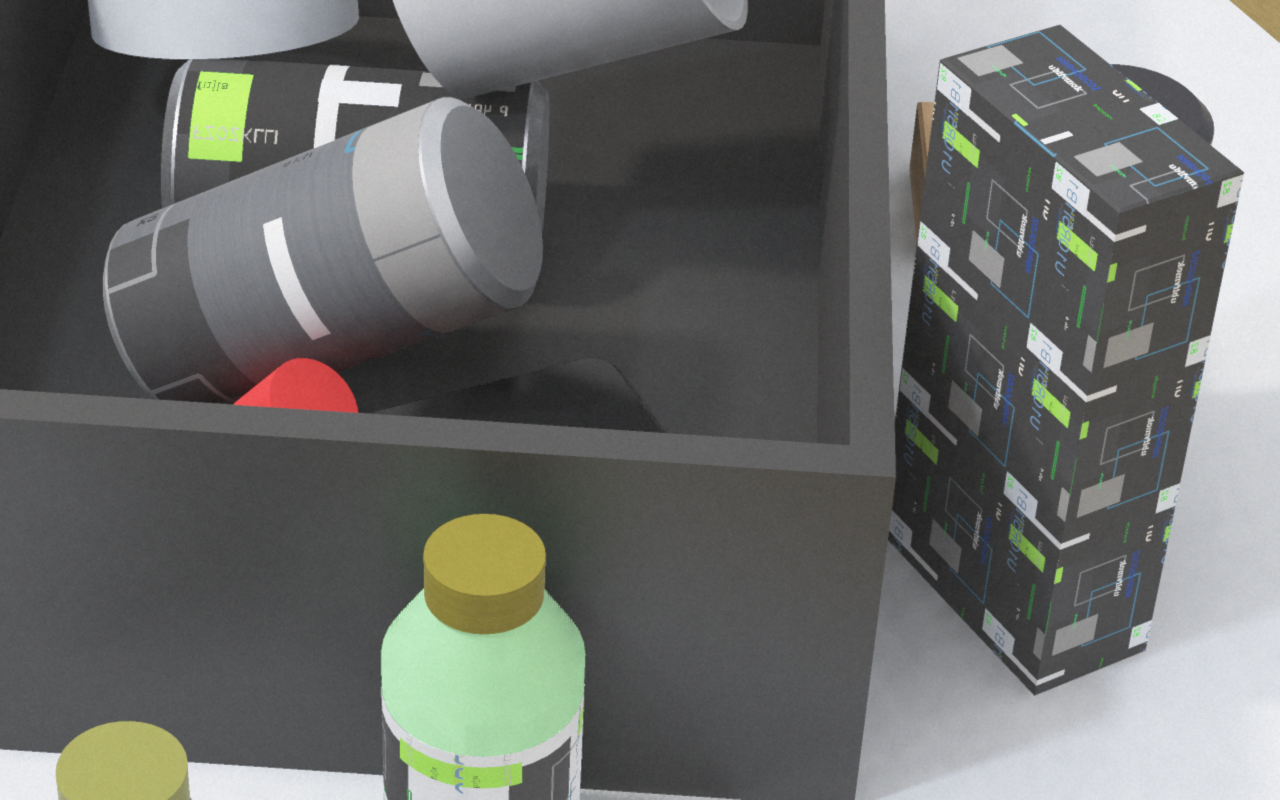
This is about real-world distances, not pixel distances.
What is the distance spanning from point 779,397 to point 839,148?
88mm

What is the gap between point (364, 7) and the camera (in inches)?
44.11

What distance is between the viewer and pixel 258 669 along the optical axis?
31.44 inches

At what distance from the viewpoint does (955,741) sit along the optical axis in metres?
0.841

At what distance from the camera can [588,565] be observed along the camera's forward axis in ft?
2.522

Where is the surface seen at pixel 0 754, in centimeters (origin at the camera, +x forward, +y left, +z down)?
(82.2, 17.7, 9.8)

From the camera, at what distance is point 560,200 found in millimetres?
1035

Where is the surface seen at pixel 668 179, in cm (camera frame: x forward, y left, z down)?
(104.7, -1.0, -7.8)

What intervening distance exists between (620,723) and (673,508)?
0.259ft

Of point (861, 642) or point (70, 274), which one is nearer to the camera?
point (861, 642)

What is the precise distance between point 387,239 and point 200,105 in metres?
0.131

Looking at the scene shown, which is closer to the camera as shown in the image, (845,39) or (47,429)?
(47,429)

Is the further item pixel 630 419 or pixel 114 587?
pixel 630 419

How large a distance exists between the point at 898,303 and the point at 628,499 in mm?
270

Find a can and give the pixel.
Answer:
(326, 257)

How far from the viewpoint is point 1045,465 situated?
0.814 metres

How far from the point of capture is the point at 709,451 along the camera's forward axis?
74.9cm

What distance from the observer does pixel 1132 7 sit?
1157 millimetres
